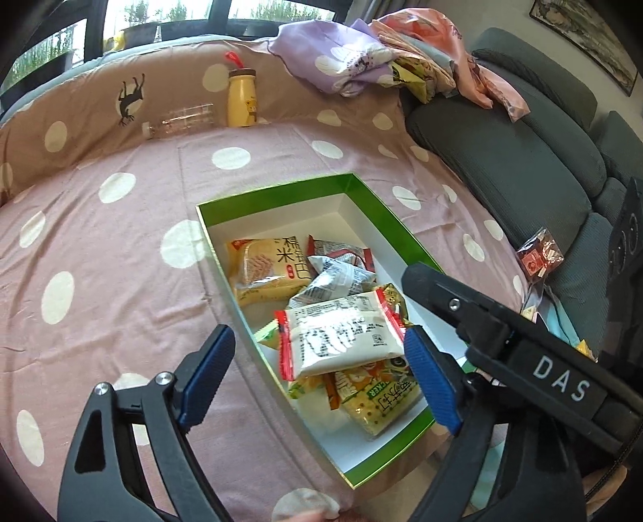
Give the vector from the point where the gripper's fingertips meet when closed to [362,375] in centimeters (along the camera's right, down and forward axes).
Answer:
(3.2, 5.5, 4.9)

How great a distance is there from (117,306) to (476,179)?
2.716 ft

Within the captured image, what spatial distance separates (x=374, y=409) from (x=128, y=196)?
16.45 inches

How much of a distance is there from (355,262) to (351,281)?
0.225 ft

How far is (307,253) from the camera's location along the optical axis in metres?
0.29

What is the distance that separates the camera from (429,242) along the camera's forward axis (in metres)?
0.40

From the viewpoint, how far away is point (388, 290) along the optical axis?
22.7 centimetres

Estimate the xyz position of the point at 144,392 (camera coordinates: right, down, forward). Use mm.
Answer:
(-62, 45, 60)

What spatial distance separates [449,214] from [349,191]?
0.30 meters

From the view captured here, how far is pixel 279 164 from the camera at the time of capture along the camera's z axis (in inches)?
15.53

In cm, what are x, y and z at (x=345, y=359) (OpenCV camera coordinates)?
(1.6, 6.7, 16.0)

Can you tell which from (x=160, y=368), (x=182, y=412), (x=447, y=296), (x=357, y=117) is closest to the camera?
(x=182, y=412)

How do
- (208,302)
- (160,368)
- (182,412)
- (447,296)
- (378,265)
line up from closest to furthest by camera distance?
(182,412), (447,296), (160,368), (208,302), (378,265)

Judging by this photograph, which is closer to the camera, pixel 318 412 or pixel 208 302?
pixel 318 412

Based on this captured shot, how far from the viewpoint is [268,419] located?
18.2 cm

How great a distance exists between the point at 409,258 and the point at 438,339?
109 millimetres

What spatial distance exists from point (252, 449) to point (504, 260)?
0.61m

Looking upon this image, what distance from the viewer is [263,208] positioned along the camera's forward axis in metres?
0.27

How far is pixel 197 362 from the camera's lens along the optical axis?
0.08m

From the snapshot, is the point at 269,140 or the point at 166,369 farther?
the point at 269,140

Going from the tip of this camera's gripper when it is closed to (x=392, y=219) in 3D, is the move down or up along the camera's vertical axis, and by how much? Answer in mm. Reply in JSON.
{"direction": "up", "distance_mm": 85}

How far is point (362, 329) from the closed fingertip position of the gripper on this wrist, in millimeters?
57

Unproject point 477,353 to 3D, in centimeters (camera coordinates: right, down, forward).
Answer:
(4.8, 2.8, 6.1)

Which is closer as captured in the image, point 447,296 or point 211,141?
point 447,296

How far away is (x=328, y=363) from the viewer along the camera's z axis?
159mm

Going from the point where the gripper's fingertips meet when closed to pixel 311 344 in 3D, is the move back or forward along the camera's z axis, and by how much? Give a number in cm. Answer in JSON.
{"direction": "forward", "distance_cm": 4.1}

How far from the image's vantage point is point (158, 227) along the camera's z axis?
264 millimetres
